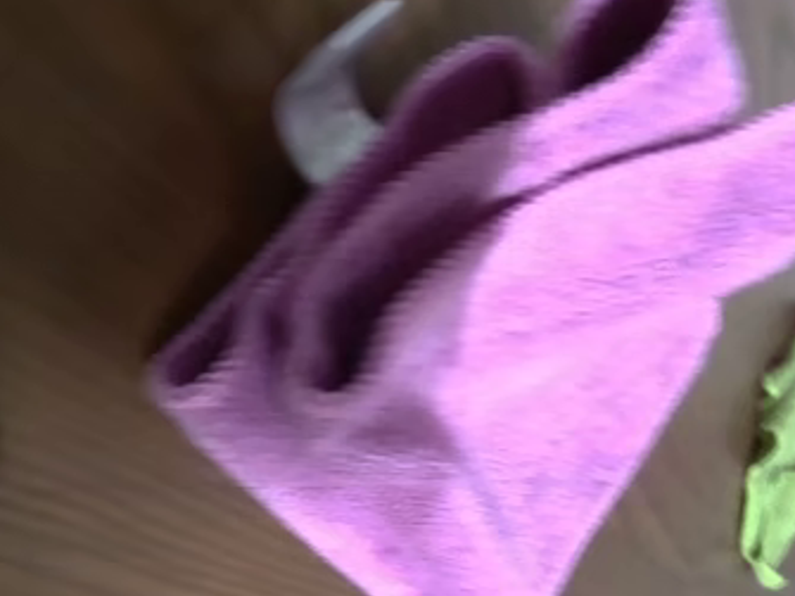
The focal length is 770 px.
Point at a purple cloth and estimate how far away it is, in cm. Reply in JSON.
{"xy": [428, 378], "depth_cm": 16.1}
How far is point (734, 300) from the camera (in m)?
0.408
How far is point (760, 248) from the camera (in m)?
0.163
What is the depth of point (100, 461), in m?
0.139
